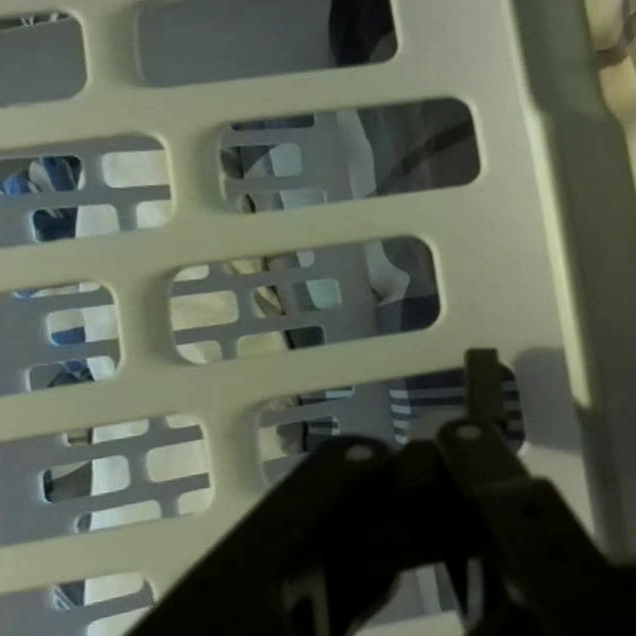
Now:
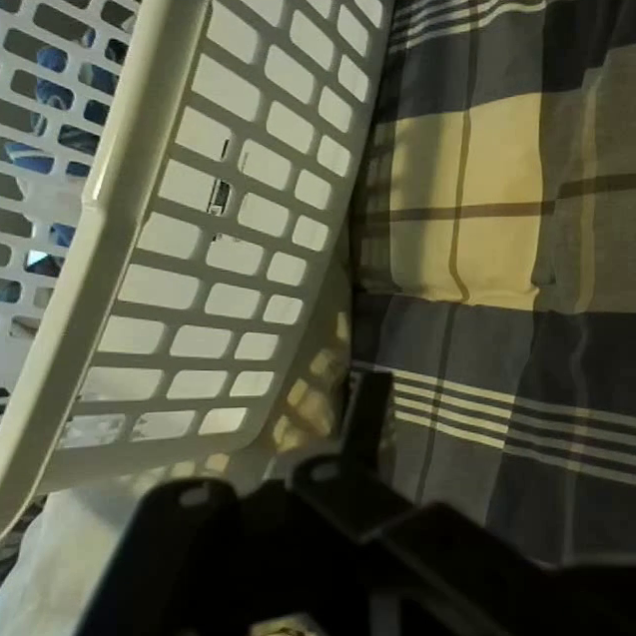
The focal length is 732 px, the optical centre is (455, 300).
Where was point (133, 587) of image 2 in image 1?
on the gripper
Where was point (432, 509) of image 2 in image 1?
on the gripper
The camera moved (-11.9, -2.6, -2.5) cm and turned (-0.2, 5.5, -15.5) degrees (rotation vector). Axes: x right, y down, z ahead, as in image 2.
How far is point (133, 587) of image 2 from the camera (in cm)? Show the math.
Same point in image 1: it moves with the camera, so can't triangulate
Estimated depth ≈ 9.0 cm
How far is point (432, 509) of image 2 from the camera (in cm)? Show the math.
Same point in image 1: it moves with the camera, so can't triangulate
Estimated depth ≈ 9.7 cm
